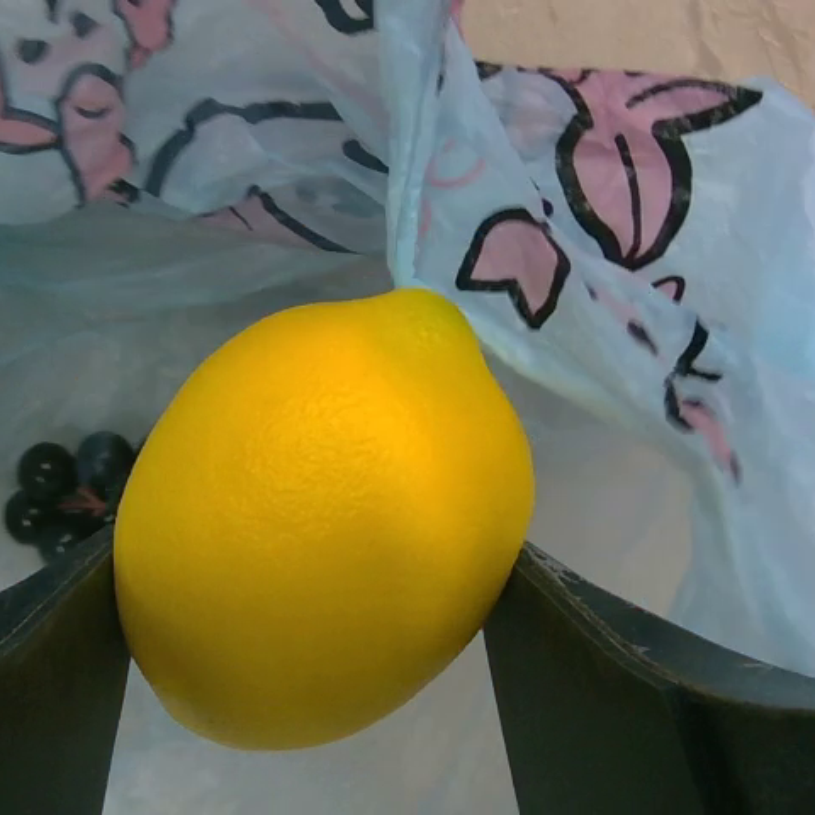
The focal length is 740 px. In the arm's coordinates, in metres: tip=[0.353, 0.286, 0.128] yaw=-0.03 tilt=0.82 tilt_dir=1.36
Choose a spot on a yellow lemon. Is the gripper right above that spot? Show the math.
Yellow lemon: pixel (326, 508)
Spot straight below the gripper: (313, 547)
Gap right in the image ≈ -0.006 m
Gap up in the image ≈ 0.014 m
Image right, in the arm's axes = (cos(yaw), sin(yaw)) = (cos(-0.03), sin(-0.03)) = (1.000, -0.030)
Image up, in the arm's axes = (-sin(yaw), cos(yaw)) = (0.030, 1.000)
Move = gap right × image right + gap up × image up = -0.006 × (1.000, -0.030) + 0.014 × (0.030, 1.000) = (-0.006, 0.014) m
New position = tip + move = (0.353, 0.286) + (-0.006, 0.014) = (0.347, 0.300) m
Distance to move = √((-0.006)² + 0.014²) = 0.015 m
Lined up (within 0.02 m)? 0.015 < 0.02, so yes
